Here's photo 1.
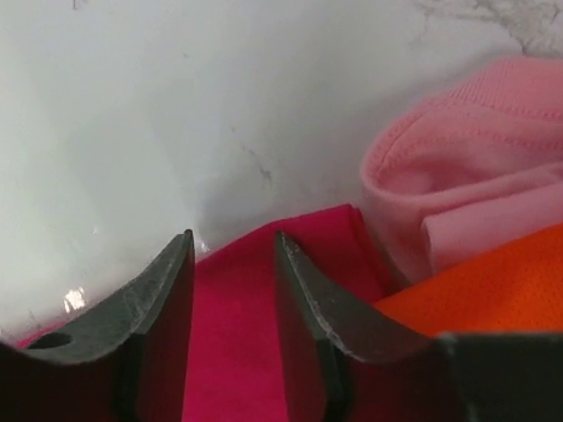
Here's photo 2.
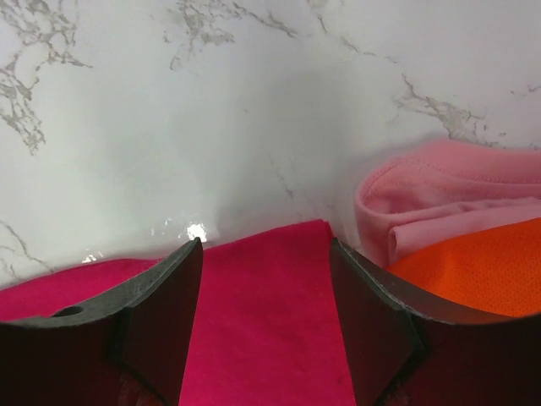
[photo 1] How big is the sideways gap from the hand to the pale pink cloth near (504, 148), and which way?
Close to 7.0 cm right.

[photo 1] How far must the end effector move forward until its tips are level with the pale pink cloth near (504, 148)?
About 0.6 cm.

